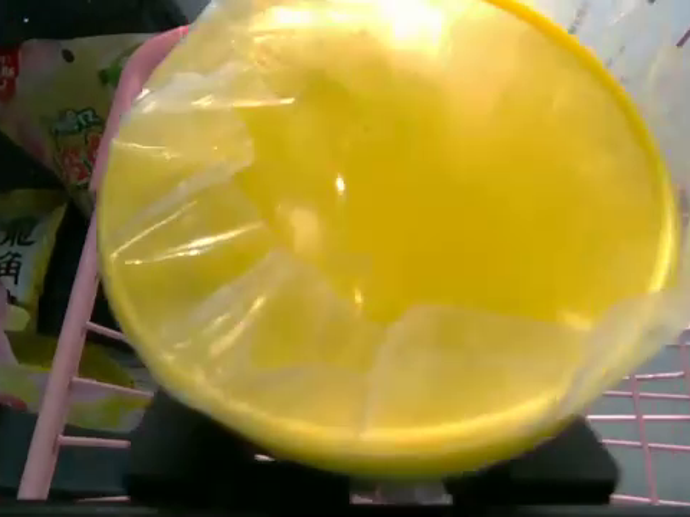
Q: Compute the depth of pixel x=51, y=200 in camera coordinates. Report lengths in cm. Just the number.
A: 45.0
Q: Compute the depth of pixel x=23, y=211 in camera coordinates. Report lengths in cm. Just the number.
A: 44.8
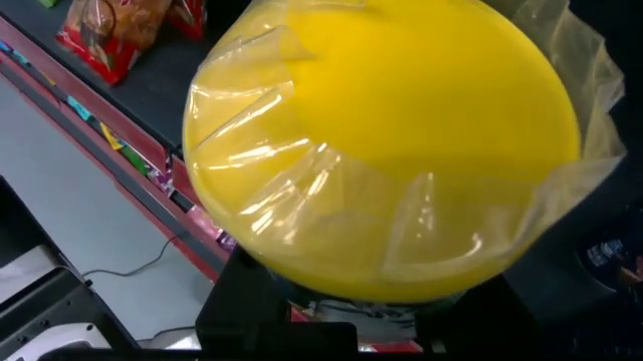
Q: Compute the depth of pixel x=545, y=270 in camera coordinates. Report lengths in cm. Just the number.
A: 30.6
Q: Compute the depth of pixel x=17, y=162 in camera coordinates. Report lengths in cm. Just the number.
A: 146.7
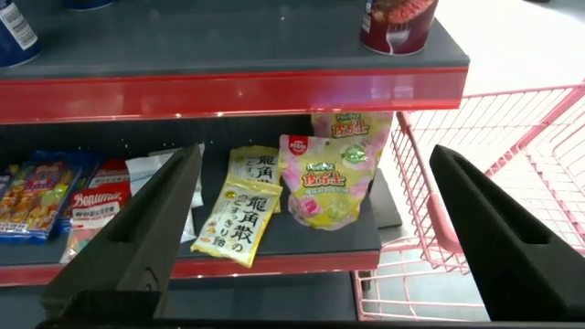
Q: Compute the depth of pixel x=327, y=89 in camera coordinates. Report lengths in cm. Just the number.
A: 28.7
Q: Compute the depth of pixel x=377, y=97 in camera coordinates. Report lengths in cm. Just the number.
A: 29.2
